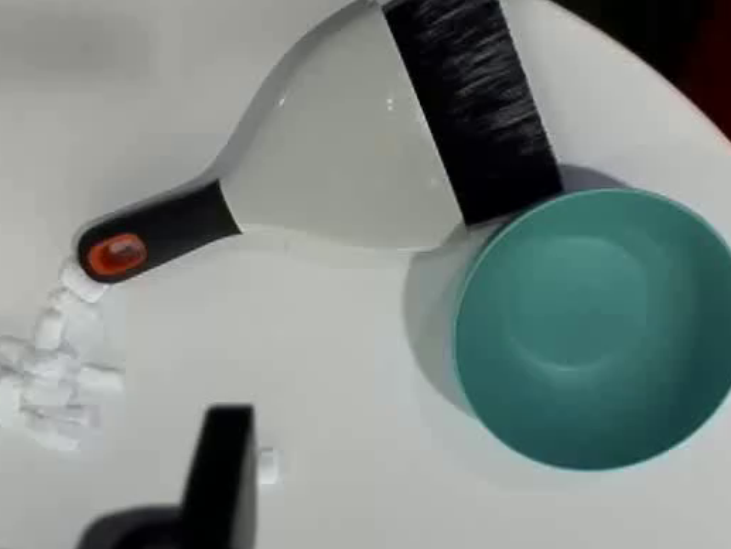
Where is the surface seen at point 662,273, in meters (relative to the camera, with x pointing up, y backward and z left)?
(0.000, -0.693, -0.196)

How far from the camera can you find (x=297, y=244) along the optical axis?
0.652 metres

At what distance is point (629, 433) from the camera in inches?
27.38

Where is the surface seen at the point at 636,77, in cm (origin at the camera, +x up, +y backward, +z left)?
(12.2, -65.5, -16.7)

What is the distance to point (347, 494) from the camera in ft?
2.303

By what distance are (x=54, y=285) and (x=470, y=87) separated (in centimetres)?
28.6

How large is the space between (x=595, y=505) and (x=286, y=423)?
8.78 inches

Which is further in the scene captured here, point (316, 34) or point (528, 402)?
point (528, 402)

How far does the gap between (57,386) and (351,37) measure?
29.3cm

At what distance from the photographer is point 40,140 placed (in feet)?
2.048

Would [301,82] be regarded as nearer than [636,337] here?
Yes

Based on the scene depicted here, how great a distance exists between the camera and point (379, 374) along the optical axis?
0.679 meters

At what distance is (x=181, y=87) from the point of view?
2.030 ft

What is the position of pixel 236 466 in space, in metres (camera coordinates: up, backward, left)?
(-0.025, -0.134, 0.017)

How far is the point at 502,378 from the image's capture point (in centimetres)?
69.8

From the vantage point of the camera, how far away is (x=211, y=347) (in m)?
0.670

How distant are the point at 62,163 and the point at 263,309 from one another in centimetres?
15.2

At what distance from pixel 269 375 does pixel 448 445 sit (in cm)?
13.0

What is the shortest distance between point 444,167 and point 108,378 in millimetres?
256

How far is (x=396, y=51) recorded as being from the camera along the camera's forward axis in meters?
0.601

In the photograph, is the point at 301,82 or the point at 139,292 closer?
the point at 301,82
